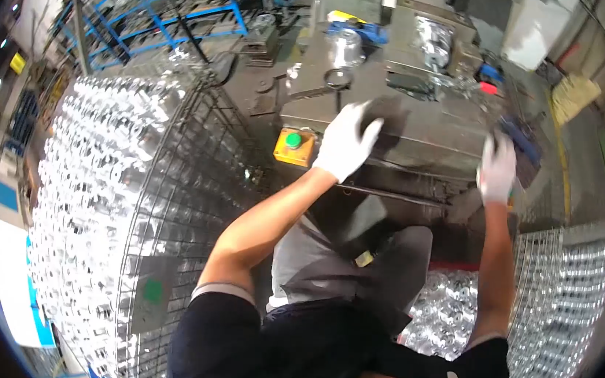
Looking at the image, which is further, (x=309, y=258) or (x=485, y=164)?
(x=309, y=258)

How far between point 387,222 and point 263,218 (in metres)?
0.853

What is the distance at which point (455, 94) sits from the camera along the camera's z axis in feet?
1.256

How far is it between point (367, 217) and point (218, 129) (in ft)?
2.657

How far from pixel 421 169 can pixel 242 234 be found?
0.498 metres

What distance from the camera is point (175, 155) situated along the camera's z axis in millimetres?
456

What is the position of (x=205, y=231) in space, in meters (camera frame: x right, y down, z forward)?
(-0.323, 0.146, 0.695)

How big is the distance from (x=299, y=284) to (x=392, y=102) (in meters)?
0.482

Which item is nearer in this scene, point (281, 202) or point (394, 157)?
point (281, 202)

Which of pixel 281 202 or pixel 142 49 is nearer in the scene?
pixel 281 202

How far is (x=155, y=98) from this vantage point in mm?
404

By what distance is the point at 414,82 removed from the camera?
1.183 m

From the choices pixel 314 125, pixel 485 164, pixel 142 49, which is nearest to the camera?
pixel 485 164

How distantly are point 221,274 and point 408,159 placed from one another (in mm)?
491

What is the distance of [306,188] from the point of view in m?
0.352

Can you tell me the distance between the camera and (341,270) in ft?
1.806

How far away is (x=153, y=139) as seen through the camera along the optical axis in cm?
41.2

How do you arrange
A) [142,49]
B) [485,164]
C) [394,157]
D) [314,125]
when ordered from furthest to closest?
[142,49] > [394,157] > [314,125] > [485,164]

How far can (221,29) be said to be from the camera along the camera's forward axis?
1.526m

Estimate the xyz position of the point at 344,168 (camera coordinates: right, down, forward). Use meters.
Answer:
(0.067, -0.033, 0.353)

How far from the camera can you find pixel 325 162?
367mm

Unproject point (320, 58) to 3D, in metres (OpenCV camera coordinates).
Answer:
(0.046, -0.334, 0.511)

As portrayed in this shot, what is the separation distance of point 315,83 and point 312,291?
0.499m
